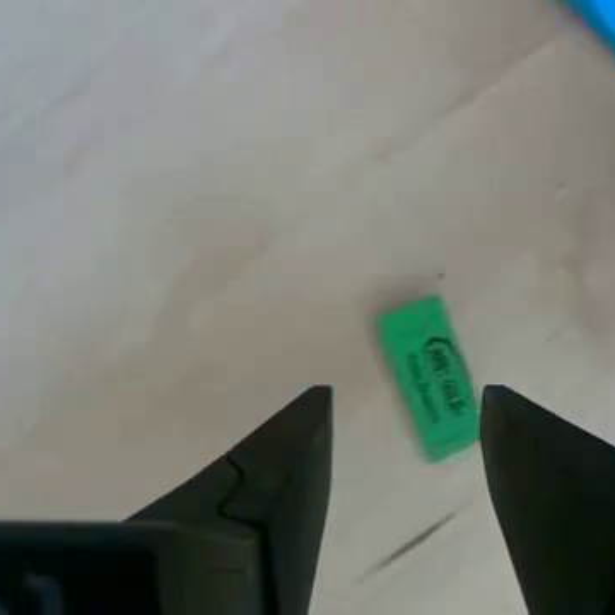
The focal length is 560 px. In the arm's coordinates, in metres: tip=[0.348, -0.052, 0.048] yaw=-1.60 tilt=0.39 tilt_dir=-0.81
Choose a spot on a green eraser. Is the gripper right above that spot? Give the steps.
Green eraser: at (431, 378)
Spot straight below the gripper: (327, 368)
Gap right in the image ≈ 0.029 m
Gap up in the image ≈ -0.003 m
Image right, in the arm's axes = (cos(yaw), sin(yaw)) = (cos(-1.60), sin(-1.60)) = (-0.029, -1.000)
Image up, in the arm's axes = (-sin(yaw), cos(yaw)) = (1.000, -0.029)
Move = gap right × image right + gap up × image up = 0.029 × (-0.029, -1.000) + (-0.003) × (1.000, -0.029) = (-0.004, -0.029) m
Target = tip + move = (0.348, -0.052) + (-0.004, -0.029) = (0.344, -0.081) m
Distance to move = √((-0.004)² + (-0.029)²) = 0.029 m
Lined up (within 0.02 m)? 0.029 ≥ 0.02, so no
